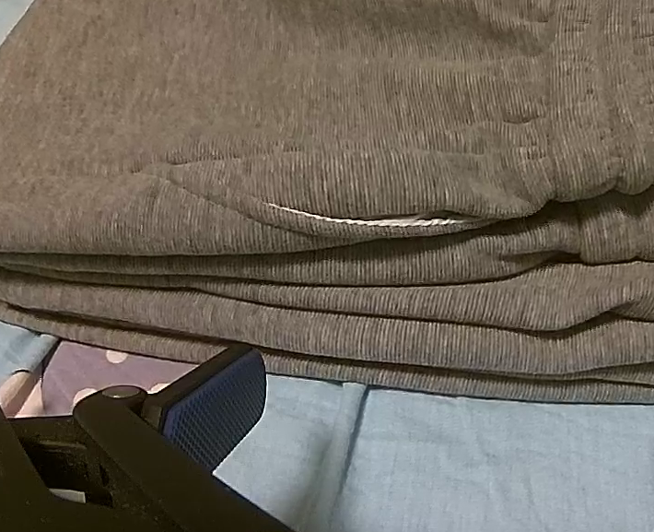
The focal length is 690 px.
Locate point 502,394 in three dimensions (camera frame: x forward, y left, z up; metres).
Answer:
(0.208, -0.054, -0.041)

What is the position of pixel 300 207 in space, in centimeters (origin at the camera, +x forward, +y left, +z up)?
(19.7, 0.8, 1.6)

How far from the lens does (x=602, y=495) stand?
0.184 metres

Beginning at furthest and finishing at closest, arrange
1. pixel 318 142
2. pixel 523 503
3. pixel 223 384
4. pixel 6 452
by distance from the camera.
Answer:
pixel 318 142 > pixel 523 503 > pixel 223 384 > pixel 6 452

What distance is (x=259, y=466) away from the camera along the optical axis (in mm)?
203

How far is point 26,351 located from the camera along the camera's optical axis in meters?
0.241

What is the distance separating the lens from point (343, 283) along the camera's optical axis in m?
0.206

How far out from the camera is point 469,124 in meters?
0.215

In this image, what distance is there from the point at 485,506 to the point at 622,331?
2.62 inches

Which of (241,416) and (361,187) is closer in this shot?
(241,416)

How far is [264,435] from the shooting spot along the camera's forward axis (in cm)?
21.0

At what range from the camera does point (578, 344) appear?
7.67 inches

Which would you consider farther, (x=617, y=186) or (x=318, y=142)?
(x=318, y=142)

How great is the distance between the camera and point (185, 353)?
230 mm

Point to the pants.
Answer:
[321,137]

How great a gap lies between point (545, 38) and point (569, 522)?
0.554 ft

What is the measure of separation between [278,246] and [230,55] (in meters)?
0.117

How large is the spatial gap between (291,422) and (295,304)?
37 millimetres
